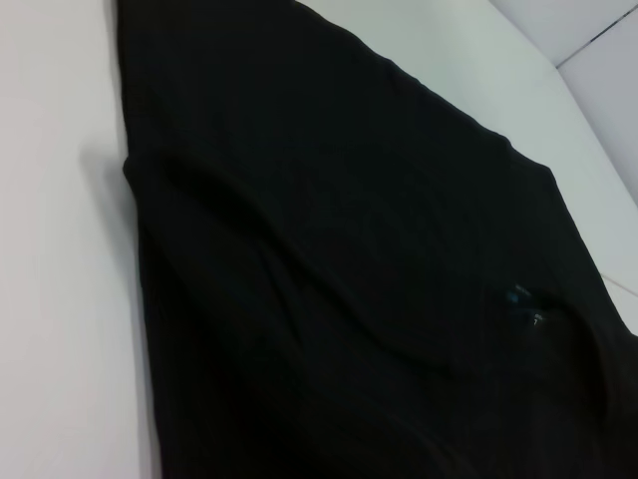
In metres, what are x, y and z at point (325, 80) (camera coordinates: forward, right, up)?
(0.408, 0.009, 0.109)

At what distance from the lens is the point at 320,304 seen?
0.272 m

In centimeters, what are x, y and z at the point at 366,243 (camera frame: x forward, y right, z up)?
(32.9, 2.9, 0.0)

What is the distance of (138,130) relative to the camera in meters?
0.255

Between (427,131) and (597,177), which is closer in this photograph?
(427,131)

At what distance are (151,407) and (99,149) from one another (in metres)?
0.103

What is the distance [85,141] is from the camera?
9.19 inches

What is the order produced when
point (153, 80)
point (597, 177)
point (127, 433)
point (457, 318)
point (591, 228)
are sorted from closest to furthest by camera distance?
point (127, 433), point (153, 80), point (457, 318), point (591, 228), point (597, 177)

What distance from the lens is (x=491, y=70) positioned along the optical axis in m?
0.761

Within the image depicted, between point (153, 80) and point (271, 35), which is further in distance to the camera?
point (271, 35)

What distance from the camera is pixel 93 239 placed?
211mm

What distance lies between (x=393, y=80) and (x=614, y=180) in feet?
1.964

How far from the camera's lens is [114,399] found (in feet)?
0.608

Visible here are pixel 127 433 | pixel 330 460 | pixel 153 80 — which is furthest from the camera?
pixel 153 80

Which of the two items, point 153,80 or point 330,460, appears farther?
point 153,80

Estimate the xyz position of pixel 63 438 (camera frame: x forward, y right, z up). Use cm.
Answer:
(16.9, -6.9, -5.4)

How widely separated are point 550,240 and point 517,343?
18.6cm

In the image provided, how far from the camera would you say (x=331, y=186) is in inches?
13.31

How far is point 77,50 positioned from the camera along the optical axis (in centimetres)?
25.7

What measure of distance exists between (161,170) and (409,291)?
0.155 metres

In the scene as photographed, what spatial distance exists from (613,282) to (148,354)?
22.36 inches

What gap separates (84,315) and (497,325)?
0.272 meters

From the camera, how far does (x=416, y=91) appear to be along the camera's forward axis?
1.671 ft
